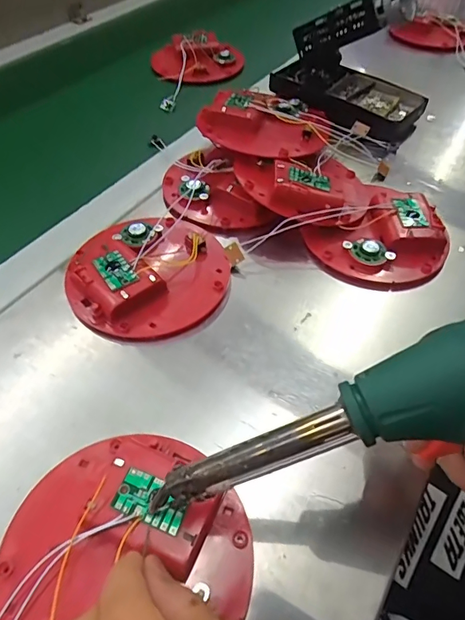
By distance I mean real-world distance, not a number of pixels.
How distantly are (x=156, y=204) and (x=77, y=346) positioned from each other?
16.5 centimetres

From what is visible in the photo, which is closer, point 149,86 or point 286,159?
point 286,159

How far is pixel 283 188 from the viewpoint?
1.144 feet

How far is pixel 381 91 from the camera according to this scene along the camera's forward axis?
49.8 cm

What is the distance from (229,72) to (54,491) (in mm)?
549

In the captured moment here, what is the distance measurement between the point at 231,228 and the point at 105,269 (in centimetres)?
11.6

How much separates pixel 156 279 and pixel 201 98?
35.2 centimetres

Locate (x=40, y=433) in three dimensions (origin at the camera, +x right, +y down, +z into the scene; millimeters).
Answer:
(-116, 75, 265)

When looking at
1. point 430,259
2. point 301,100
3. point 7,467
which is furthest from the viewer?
point 301,100

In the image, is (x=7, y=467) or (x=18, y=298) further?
(x=18, y=298)

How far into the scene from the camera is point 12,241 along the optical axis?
0.577 metres

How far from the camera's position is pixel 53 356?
294mm

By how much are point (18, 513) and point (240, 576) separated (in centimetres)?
11.7

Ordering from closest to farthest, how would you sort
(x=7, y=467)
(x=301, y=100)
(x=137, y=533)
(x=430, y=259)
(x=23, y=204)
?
(x=137, y=533) → (x=7, y=467) → (x=430, y=259) → (x=301, y=100) → (x=23, y=204)

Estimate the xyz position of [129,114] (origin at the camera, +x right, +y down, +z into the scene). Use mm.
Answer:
(-123, -235, 527)

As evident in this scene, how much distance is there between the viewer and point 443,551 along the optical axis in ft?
1.031

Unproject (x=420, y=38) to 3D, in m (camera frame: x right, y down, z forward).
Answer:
(0.268, -0.387, 0.626)

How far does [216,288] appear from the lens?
327 mm

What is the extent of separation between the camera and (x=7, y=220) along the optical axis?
0.572m

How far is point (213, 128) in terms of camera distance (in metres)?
0.398

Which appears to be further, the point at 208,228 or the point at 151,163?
the point at 151,163

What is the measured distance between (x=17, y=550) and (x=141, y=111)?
47.1 cm

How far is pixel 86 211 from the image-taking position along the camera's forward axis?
392 millimetres
